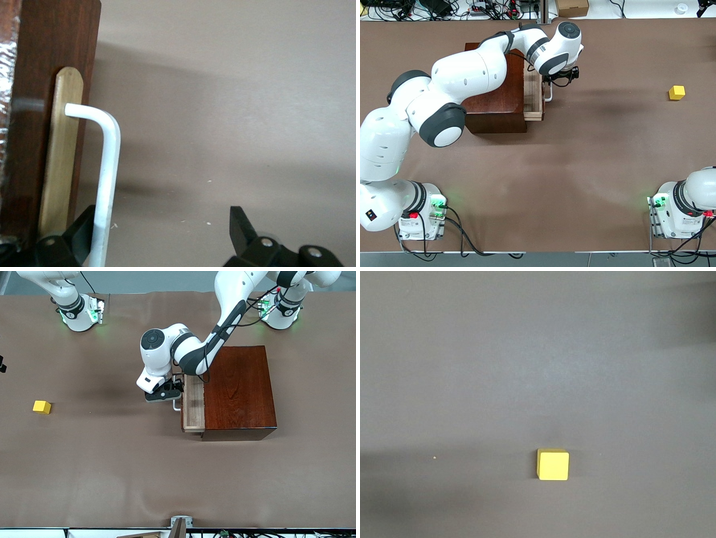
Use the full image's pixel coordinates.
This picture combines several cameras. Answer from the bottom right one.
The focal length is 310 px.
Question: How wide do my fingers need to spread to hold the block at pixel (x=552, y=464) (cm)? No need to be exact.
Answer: 6 cm

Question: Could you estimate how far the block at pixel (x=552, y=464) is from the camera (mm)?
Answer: 549 mm

